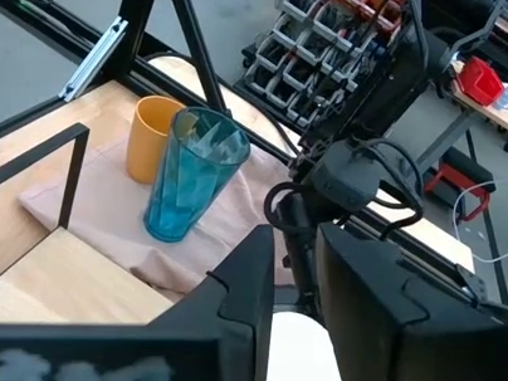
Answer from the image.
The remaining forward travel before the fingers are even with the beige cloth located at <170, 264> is 10.6 inches.
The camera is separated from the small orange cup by 20.7 inches.
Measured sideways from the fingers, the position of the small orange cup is 5.4 inches to the left.
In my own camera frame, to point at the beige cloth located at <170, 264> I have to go down.
